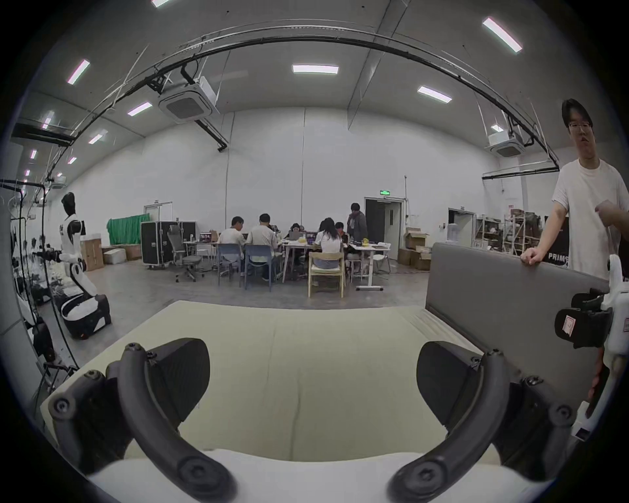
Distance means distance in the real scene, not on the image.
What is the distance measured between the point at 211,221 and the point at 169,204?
2.130 metres

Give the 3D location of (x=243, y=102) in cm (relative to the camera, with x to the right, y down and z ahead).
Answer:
(-249.4, -522.9, 481.9)

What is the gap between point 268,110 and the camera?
533.2cm

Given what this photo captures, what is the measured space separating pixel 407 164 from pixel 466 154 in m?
3.643

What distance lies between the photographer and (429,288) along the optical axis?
4.063 feet

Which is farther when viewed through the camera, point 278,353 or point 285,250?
point 285,250

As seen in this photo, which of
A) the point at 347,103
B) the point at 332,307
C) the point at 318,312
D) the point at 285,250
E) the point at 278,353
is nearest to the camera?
the point at 278,353

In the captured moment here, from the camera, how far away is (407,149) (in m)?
5.699

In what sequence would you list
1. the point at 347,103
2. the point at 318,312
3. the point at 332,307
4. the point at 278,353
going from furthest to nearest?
the point at 347,103, the point at 332,307, the point at 318,312, the point at 278,353

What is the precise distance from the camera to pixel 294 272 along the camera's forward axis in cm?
438.0

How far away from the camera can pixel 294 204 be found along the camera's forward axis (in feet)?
19.163

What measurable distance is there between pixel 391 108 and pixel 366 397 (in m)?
7.570

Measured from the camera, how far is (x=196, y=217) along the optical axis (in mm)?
5733

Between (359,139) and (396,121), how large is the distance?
191.6 cm

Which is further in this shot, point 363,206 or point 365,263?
point 363,206

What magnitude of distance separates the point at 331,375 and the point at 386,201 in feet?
20.880

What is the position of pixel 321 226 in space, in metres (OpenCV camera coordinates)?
(0.122, -0.448, 3.134)

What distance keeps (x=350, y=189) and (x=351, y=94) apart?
3304 millimetres

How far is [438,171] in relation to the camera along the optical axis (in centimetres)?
585.4

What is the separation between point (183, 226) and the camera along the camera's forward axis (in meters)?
4.989

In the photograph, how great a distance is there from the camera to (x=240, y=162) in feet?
18.273

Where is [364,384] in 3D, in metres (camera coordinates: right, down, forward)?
(0.192, 0.511, 0.586)
